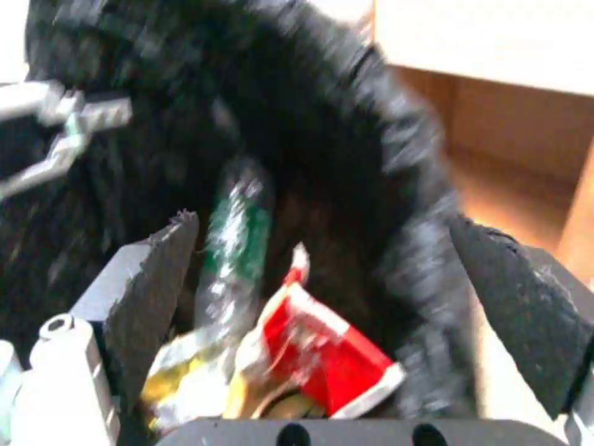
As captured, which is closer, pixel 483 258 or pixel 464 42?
pixel 483 258

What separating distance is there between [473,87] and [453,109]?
6.9cm

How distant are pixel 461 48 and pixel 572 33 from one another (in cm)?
13.1

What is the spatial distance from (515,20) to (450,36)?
0.091 metres

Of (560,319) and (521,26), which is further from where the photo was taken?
(521,26)

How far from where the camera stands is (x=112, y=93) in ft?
0.751

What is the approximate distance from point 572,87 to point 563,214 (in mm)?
271

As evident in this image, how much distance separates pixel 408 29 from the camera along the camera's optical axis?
1.698 ft

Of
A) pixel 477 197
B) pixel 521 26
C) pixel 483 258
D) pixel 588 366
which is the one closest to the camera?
pixel 588 366

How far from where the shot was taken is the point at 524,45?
0.383 meters

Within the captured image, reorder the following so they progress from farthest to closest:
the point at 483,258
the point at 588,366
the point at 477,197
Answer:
1. the point at 477,197
2. the point at 483,258
3. the point at 588,366

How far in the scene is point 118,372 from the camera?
68 mm

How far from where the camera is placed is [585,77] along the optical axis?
1.131 feet

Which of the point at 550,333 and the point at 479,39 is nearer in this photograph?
the point at 550,333

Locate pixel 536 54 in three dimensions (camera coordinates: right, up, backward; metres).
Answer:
(0.301, 0.160, -0.376)

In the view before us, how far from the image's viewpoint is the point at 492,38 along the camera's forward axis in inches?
16.17

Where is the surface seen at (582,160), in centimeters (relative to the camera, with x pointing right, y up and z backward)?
(57.9, 9.4, -60.6)

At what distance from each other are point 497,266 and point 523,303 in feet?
0.040

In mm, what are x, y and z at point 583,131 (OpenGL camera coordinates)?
(576, 138, -601)

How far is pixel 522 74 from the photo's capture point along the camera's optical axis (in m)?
0.394

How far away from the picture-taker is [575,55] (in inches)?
13.64

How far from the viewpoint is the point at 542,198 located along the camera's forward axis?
1.950 ft
